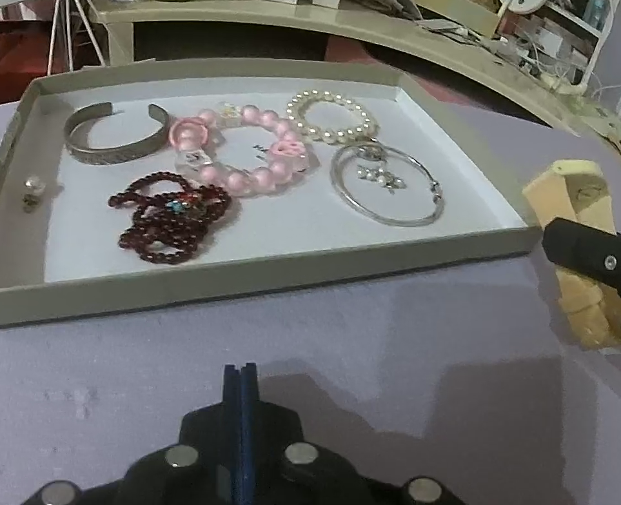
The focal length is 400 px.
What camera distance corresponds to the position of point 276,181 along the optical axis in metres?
0.206

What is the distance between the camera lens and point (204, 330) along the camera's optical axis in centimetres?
14.5

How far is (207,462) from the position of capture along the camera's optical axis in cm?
7.4

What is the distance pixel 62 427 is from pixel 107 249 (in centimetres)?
8.2

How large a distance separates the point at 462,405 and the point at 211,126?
20.5 centimetres

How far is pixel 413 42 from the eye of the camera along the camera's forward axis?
0.587m

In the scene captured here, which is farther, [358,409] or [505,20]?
[505,20]

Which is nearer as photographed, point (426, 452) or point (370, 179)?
point (426, 452)

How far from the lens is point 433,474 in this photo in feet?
0.415

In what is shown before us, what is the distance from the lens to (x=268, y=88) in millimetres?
282

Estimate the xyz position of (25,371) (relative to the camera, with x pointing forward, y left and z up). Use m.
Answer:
(0.113, 0.103, -0.043)

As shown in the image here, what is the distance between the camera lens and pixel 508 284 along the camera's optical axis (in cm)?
20.6

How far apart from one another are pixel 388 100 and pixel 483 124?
0.381ft

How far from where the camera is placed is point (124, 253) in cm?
15.9

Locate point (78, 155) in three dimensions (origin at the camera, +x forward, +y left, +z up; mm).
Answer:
(193, 129, 58)

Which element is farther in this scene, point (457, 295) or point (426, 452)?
point (457, 295)

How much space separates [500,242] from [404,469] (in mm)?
130

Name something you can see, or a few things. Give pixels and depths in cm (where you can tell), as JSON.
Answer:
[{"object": "silver cuff", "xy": [115, 142], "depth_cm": 21.1}, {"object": "pearl bracelet", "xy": [331, 116]}, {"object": "grey cardboard tray", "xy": [175, 291], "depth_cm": 13.9}, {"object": "watch", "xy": [575, 195], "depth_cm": 15.1}, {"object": "pink bead bracelet", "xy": [247, 161]}, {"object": "silver bangle", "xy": [389, 180]}]
